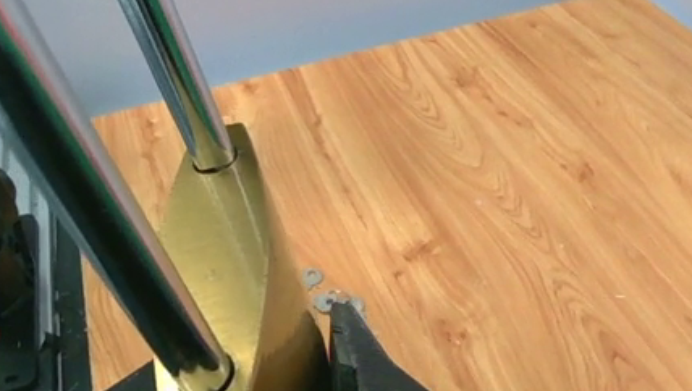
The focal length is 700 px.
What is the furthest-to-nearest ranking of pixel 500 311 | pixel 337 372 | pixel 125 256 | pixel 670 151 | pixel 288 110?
pixel 288 110
pixel 670 151
pixel 500 311
pixel 337 372
pixel 125 256

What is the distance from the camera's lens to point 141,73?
0.81 m

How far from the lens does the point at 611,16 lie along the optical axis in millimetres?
849

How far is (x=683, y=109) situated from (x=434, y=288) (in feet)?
1.13

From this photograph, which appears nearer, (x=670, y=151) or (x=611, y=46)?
(x=670, y=151)

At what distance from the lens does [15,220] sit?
0.51m

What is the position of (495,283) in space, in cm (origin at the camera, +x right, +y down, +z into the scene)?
(11.9, 7.1, 56.2)

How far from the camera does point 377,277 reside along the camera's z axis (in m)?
0.57

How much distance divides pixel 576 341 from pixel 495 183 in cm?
18.0

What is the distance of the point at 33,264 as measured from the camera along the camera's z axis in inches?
23.00

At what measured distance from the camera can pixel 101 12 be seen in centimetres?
75.1

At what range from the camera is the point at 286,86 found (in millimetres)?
785

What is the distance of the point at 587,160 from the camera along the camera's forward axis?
2.181ft

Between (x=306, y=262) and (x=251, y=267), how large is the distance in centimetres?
49.2

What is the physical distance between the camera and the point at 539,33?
2.731 ft

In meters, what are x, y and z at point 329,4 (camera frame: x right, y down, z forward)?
(-0.021, -0.225, 0.832)

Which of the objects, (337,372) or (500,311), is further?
(500,311)

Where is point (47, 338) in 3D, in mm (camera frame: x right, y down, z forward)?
(-239, 115, 540)

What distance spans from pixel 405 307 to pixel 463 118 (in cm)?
25.2

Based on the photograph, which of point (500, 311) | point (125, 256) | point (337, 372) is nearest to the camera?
point (125, 256)

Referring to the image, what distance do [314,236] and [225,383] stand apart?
1.720 feet

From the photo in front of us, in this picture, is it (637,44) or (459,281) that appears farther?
(637,44)

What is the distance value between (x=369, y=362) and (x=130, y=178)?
2.039 ft
